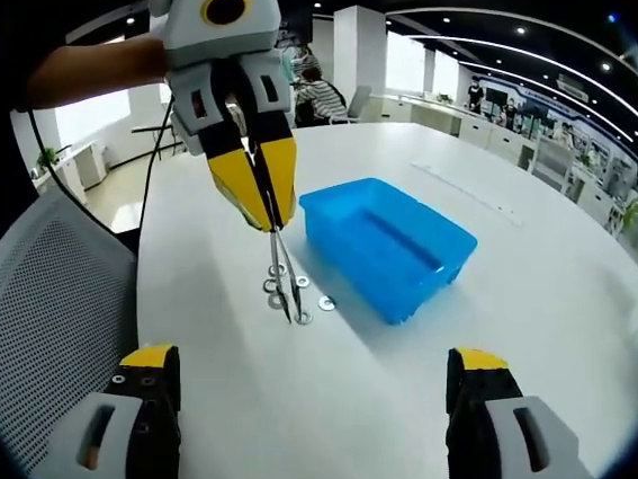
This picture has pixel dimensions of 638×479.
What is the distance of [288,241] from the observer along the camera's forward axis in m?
0.285

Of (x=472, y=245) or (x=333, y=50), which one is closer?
(x=472, y=245)

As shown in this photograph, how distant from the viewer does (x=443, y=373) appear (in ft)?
0.500

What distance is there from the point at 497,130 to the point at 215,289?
9.020ft

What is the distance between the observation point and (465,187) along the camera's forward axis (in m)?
0.440

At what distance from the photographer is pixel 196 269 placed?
0.797 ft

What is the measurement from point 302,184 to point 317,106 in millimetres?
2007

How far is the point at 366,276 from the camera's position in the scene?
0.203 m

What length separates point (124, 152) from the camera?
2904 mm

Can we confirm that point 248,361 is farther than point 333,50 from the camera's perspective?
No

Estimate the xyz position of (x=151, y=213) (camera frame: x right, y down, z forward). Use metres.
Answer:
(-0.293, -0.047, 0.341)

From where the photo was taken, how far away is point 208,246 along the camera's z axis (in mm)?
275

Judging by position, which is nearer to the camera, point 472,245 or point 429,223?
point 472,245

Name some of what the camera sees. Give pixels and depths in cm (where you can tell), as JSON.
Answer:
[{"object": "tweezers", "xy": [278, 266]}, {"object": "washers", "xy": [303, 282], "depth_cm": 23.5}, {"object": "container", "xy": [388, 240], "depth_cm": 28.5}]

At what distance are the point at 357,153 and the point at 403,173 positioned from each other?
0.464ft

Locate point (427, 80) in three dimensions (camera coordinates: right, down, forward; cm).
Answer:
(256.3, -377.8, 430.2)

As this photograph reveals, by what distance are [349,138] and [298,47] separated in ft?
5.167

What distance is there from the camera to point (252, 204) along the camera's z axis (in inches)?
4.61
